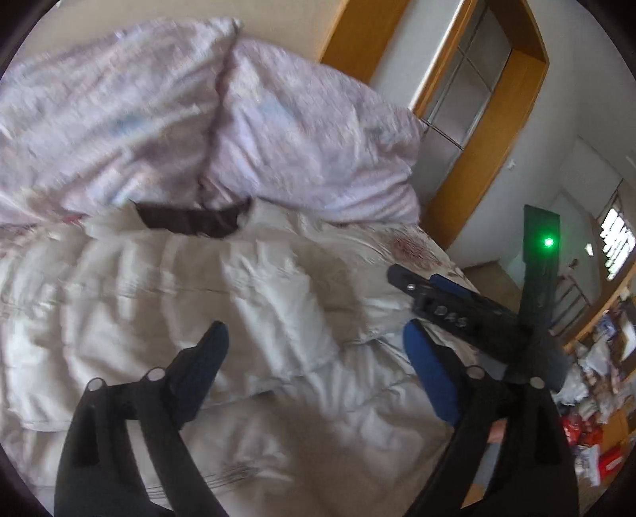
[request] What is the direct line distance between the surface at x=254, y=174 and the surface at x=363, y=379 (centimeters)? Roughly is fine.
[reply] roughly 35 centimeters
[request] The surface at x=371, y=417: more than 30 centimeters from the lens or not? Return a boolean.
[reply] false
[request] Estimate depth: the surface at x=332, y=414. Report lengths in centimeters. Roughly is fine.
[reply] roughly 18 centimeters
[request] How far are the surface at x=156, y=125 and the surface at x=332, y=414 from each other (centimeters)? Roughly is fine.
[reply] roughly 42 centimeters
